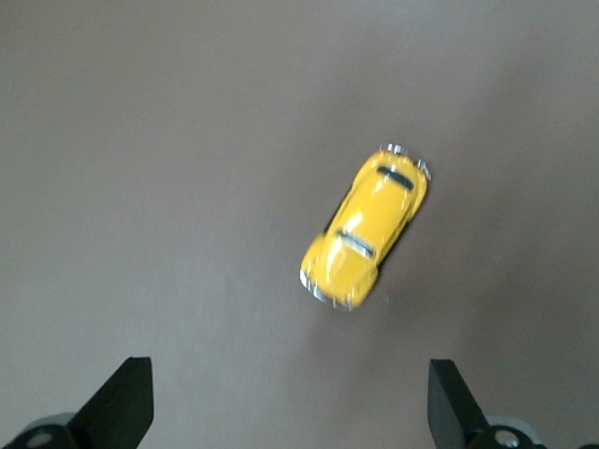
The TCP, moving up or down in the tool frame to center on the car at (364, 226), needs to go 3 cm up.
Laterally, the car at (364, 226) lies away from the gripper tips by 4 cm to the right.
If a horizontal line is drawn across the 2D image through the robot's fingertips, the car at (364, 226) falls above it.
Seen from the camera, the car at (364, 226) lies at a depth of 29 cm.
